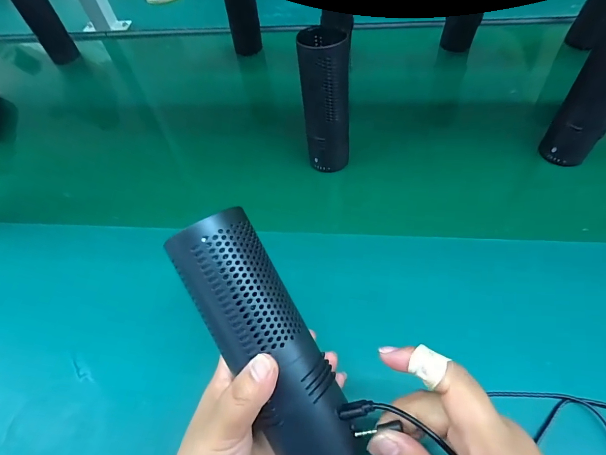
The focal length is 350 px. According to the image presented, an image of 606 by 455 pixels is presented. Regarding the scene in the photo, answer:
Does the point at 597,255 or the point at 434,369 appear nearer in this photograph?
the point at 434,369

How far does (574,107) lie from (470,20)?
288 mm

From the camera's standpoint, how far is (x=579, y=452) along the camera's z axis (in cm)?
27.9

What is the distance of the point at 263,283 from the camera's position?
0.207 m

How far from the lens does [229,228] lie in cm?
20.5

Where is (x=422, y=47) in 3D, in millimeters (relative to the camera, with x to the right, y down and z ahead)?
(222, -334, 641)

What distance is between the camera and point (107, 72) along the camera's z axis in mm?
776

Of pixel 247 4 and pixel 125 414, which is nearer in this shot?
pixel 125 414

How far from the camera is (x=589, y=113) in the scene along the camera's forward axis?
388 mm

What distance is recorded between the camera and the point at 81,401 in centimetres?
31.7

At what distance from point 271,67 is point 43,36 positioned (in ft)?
1.405

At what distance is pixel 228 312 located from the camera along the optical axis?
19.8 cm

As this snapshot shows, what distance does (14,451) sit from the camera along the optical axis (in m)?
0.297

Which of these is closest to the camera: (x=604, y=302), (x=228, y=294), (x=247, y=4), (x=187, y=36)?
(x=228, y=294)

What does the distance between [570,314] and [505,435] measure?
292 millimetres

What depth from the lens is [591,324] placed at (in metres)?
0.367

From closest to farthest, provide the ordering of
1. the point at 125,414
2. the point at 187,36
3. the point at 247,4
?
1. the point at 125,414
2. the point at 247,4
3. the point at 187,36

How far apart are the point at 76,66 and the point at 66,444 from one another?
28.48 inches

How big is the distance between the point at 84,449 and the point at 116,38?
774 mm

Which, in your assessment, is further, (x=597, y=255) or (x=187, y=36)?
(x=187, y=36)

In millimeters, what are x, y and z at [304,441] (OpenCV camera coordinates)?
(1, 123, 200)

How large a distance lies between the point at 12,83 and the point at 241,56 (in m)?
0.893

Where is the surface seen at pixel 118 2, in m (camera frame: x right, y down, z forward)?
(-0.415, -0.505, 0.787)
